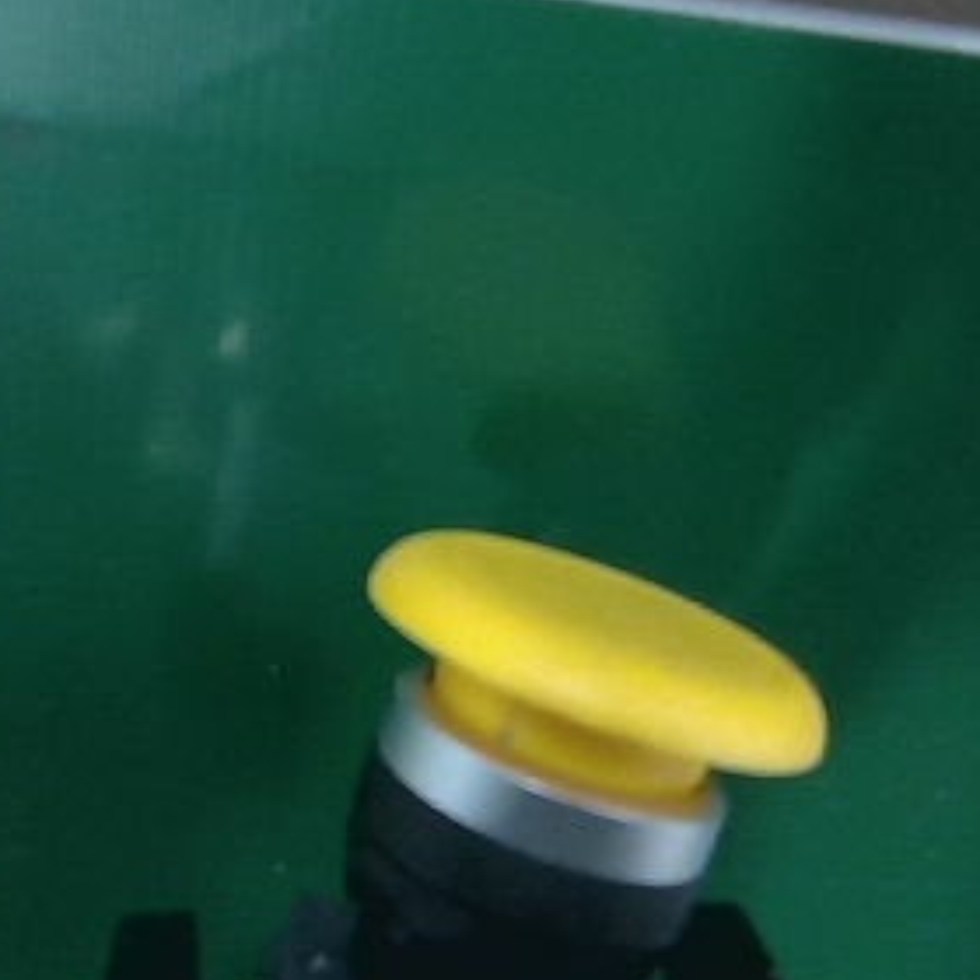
To grasp the yellow-capped button at 589,677, what opening width is needed? No need to be exact. Answer in a sentence.
To grasp the yellow-capped button at 589,677, the gripper must open about 20 millimeters.
From the image, estimate how long the yellow-capped button at 589,677 really is. No need to be exact. Answer in a sentence.
In the real world, the longest dimension of the yellow-capped button at 589,677 is about 41 millimeters.
From this vantage point, how far off is the yellow-capped button at 589,677? No need to be exact. Answer in a sentence.
The camera is separated from the yellow-capped button at 589,677 by 134 millimeters.
